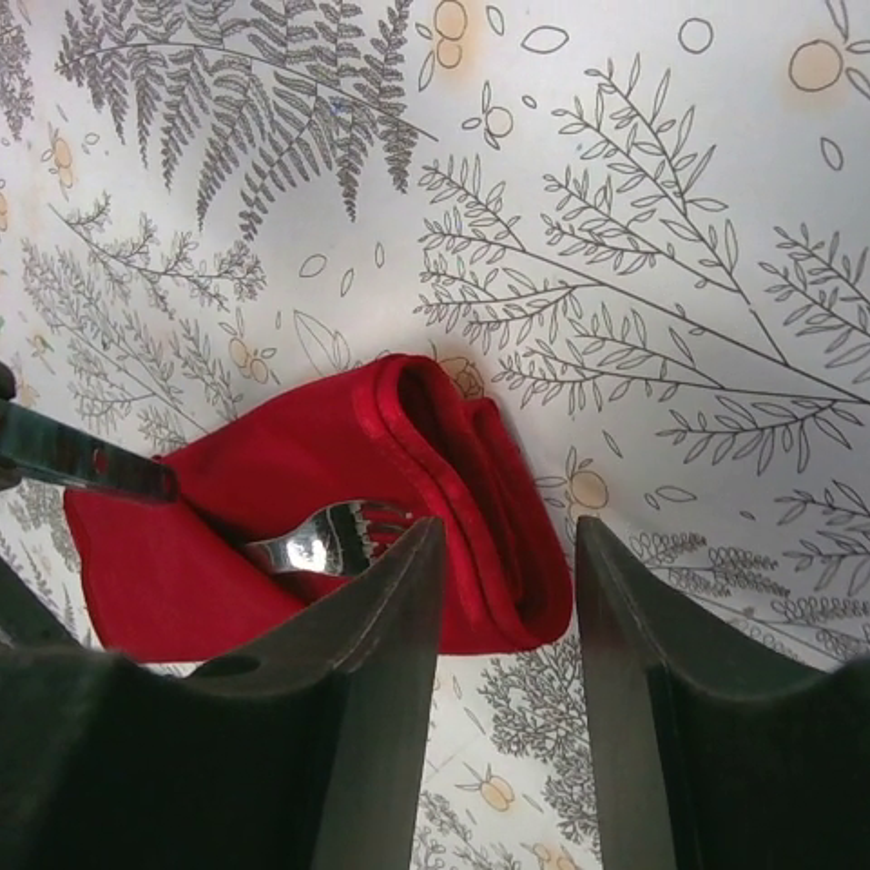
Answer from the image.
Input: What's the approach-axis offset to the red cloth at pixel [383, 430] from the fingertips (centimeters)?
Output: 2.3 centimetres
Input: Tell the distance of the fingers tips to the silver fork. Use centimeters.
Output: 8.4 centimetres
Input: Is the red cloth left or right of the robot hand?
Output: left
